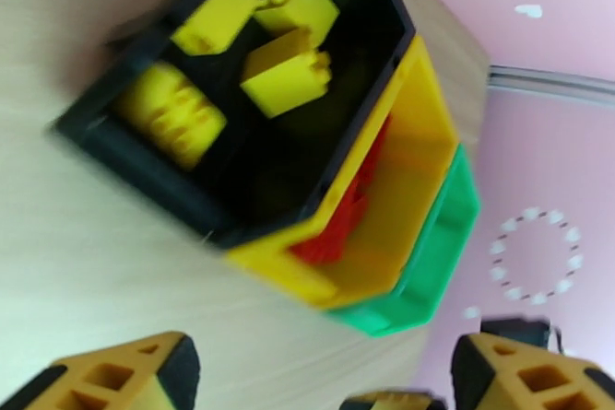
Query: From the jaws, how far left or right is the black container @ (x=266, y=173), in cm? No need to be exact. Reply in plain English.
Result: The sideways correction needed to align the end effector with the black container is 3cm to the left.
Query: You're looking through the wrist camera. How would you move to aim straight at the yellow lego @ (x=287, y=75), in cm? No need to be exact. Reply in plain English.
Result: Before approaching the yellow lego @ (x=287, y=75), the arm must first move 2cm to the left and 3cm up.
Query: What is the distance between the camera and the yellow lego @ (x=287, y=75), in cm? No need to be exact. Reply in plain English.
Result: Seen from the camera, the yellow lego @ (x=287, y=75) lies at a depth of 22cm.
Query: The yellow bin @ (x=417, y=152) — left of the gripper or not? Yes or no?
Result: no
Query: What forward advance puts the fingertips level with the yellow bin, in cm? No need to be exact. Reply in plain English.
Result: The fingertips would draw even with the yellow bin after a forward move of 24cm.
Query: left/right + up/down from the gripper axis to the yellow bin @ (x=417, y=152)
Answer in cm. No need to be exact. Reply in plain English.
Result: To center the yellow bin @ (x=417, y=152) on the tool axis, the gripper moves 8cm to the right and 6cm down.
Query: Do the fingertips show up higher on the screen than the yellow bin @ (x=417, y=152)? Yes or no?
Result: No.
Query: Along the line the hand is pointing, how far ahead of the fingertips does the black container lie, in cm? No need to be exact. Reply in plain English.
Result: Ignoring sideways offset, the black container is ahead of the fingertips along the gripper's pointing direction by 13cm.
